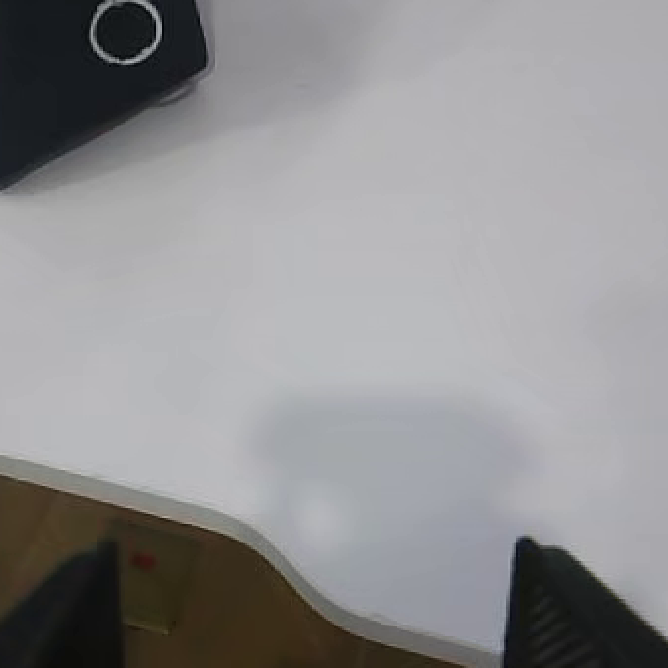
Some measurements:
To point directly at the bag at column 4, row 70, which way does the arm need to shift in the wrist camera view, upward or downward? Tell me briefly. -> That's a move up.
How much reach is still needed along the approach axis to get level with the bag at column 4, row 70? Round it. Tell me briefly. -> 32 centimeters from the fingertips.
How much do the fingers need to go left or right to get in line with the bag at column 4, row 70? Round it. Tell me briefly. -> It comes to 12 centimeters to the left.
